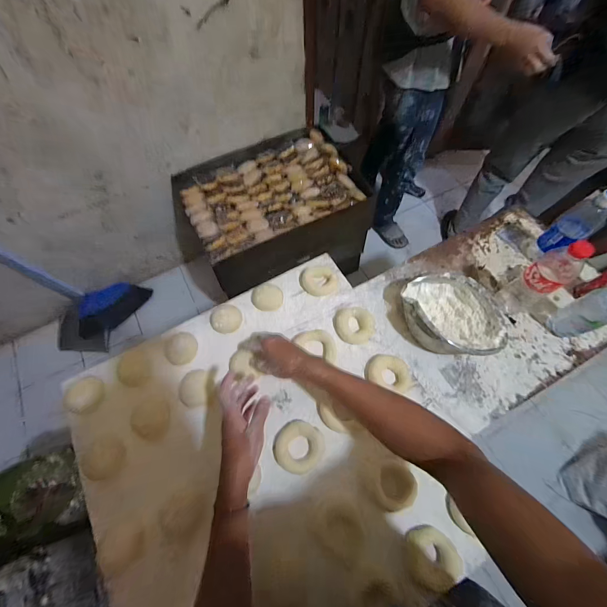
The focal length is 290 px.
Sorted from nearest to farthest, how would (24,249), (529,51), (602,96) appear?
(529,51) → (602,96) → (24,249)

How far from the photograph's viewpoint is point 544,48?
0.731 meters

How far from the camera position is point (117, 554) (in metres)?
0.418

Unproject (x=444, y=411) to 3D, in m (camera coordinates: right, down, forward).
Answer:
(0.288, 0.220, 0.597)

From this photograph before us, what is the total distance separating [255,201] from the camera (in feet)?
3.825

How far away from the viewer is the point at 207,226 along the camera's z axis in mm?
1105

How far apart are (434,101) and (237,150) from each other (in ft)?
2.546

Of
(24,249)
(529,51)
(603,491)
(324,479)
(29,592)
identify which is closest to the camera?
(324,479)

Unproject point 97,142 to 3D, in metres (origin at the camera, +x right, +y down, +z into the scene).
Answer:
(-0.717, -0.559, 1.021)

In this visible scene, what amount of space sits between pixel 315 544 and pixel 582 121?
4.674ft

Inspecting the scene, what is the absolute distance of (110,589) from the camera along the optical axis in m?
0.412

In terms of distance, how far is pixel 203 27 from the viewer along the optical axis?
0.882 metres

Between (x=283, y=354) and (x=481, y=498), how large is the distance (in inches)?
11.37

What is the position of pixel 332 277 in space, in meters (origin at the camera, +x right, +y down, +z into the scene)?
(0.060, -0.054, 0.612)

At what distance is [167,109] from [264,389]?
1.029 m

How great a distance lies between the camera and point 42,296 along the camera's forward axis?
146.7 centimetres

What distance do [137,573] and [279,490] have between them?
0.744 ft

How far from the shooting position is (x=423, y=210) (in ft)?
5.423

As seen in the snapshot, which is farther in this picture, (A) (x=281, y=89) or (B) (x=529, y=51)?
(A) (x=281, y=89)

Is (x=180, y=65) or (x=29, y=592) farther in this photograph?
(x=180, y=65)

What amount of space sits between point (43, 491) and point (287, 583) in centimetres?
82.1

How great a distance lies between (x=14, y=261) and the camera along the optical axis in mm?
1270
